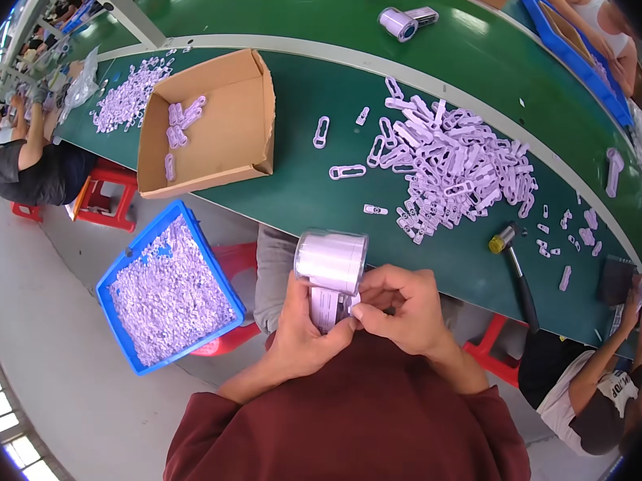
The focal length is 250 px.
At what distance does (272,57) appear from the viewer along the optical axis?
0.35 metres

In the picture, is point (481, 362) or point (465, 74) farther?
point (481, 362)

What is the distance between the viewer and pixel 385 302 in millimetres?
272

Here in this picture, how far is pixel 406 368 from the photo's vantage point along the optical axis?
30.8 centimetres

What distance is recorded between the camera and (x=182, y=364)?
0.99 meters

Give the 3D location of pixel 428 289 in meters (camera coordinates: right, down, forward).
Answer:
(0.104, 0.048, 0.220)

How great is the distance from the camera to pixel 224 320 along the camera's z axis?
1.995 ft

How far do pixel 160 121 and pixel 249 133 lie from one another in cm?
18.9

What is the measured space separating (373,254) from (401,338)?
14.9 cm

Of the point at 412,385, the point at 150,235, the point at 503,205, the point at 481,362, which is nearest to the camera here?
the point at 412,385

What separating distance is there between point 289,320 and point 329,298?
47 mm

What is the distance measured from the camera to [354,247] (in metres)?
0.21

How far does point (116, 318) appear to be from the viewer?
1.980 ft

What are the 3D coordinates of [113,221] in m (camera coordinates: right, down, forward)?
(-1.114, -0.094, 0.974)

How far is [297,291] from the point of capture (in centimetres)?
25.0

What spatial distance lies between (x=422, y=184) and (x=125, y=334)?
958mm

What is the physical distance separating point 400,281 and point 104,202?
5.481 feet

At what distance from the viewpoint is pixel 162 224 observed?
607 millimetres

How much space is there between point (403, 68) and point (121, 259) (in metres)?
0.88

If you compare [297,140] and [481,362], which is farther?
[481,362]

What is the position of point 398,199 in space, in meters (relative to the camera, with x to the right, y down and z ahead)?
(0.110, -0.057, 0.335)

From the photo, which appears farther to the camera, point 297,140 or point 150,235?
point 150,235

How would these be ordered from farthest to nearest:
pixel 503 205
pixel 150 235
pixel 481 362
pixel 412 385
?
1. pixel 481 362
2. pixel 150 235
3. pixel 503 205
4. pixel 412 385
